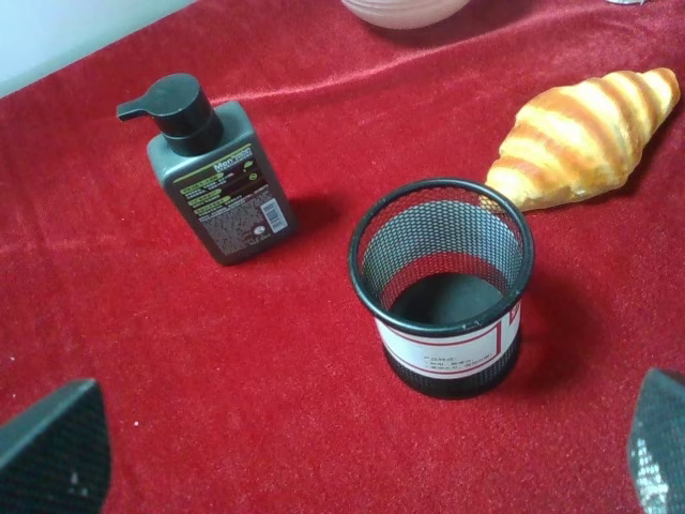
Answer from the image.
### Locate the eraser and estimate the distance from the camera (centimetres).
not in view

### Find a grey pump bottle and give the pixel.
218,180

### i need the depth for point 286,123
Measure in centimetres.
52.8

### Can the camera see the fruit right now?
no

